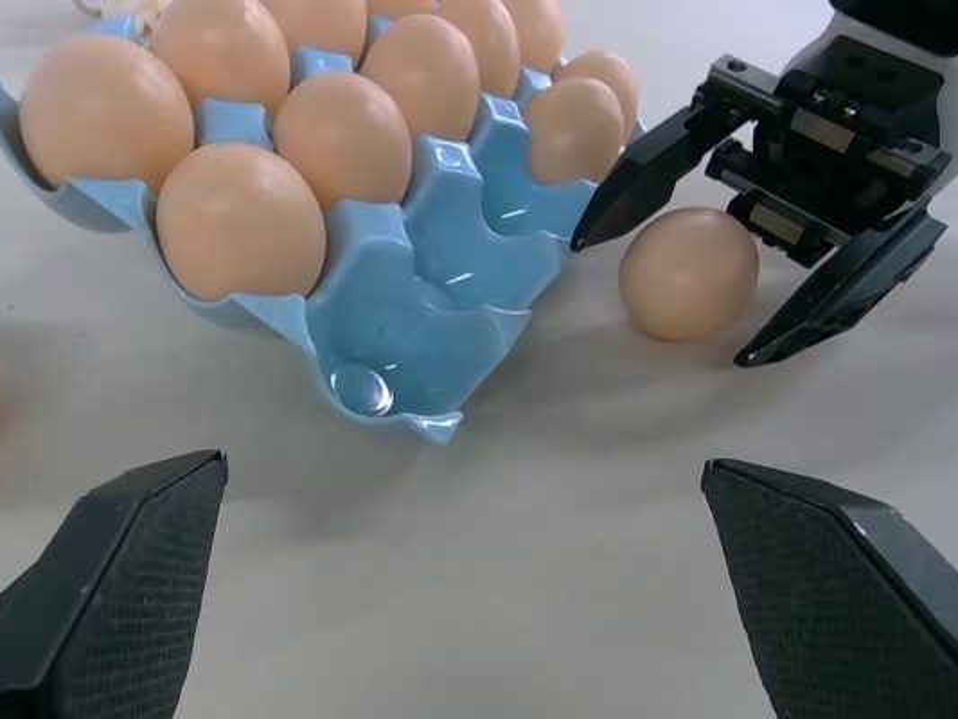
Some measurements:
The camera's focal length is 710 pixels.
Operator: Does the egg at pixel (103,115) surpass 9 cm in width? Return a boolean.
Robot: False
